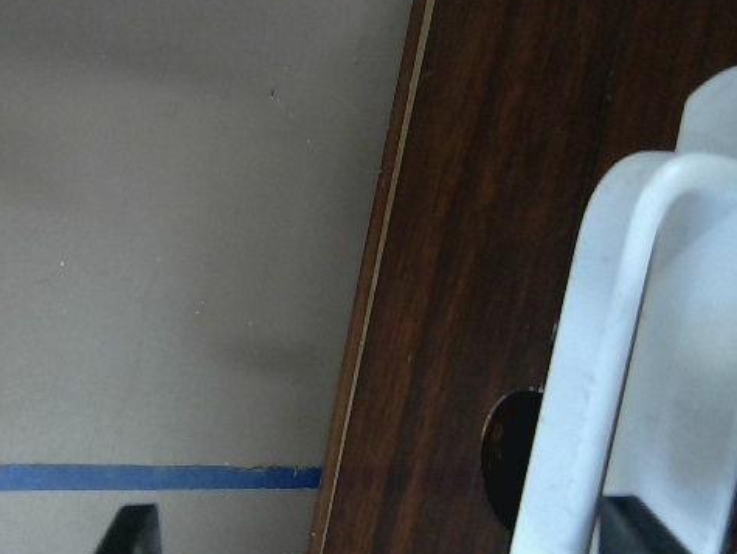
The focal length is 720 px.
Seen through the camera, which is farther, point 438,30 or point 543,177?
point 438,30

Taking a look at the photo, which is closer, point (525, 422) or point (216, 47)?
point (525, 422)

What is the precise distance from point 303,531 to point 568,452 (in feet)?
0.65

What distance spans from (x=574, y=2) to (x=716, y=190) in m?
0.09

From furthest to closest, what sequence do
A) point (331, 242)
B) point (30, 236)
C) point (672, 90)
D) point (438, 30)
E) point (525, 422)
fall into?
point (331, 242) → point (438, 30) → point (30, 236) → point (525, 422) → point (672, 90)

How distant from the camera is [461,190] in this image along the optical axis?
0.804ft

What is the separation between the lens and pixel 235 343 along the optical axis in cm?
28.1

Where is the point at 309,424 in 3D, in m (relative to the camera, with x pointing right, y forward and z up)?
(-0.025, 0.303, -0.062)

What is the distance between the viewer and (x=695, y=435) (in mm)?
149

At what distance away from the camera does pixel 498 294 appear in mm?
223

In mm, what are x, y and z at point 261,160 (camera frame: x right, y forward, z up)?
(-41, 271, 45)

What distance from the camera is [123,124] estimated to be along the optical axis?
0.805 feet

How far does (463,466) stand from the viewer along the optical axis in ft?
0.75

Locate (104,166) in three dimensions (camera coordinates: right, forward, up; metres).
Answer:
(-0.092, 0.245, 0.039)

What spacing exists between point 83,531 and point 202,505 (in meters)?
0.05

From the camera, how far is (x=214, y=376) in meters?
0.28

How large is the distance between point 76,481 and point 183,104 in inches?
5.67

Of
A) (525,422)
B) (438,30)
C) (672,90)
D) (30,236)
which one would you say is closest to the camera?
(672,90)

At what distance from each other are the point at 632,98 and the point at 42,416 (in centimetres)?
21.7

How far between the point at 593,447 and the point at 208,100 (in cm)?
18.3

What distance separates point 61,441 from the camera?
25.7 centimetres

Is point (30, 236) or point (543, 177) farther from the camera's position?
point (30, 236)

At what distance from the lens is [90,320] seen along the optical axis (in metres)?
0.25
